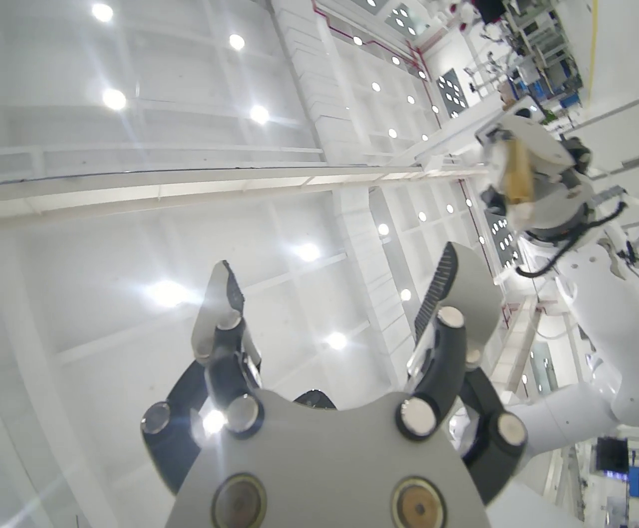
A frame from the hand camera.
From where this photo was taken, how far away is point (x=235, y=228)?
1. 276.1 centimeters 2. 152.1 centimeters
1

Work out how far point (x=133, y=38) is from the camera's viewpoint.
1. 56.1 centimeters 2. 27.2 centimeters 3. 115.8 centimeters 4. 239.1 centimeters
4

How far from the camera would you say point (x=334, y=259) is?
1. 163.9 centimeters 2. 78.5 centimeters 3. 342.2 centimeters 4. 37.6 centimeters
3

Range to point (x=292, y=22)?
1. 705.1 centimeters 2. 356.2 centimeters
2

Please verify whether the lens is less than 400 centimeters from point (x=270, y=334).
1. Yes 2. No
1

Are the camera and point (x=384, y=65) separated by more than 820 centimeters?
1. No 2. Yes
1

